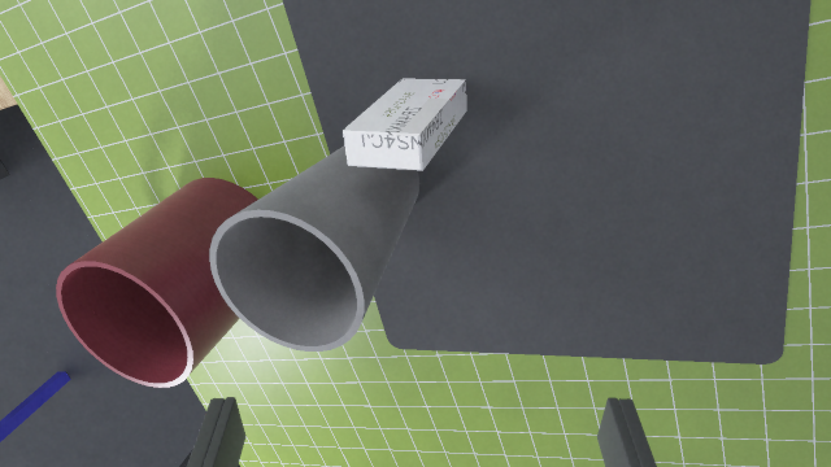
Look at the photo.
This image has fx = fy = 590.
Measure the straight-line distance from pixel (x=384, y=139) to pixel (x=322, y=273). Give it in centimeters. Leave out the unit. 9.0
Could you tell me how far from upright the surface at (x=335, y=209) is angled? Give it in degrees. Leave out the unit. 6
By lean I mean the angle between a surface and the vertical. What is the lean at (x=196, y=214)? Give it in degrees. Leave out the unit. 0
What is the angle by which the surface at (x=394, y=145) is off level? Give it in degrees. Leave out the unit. 0
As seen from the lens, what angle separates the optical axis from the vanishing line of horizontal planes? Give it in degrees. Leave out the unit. 54
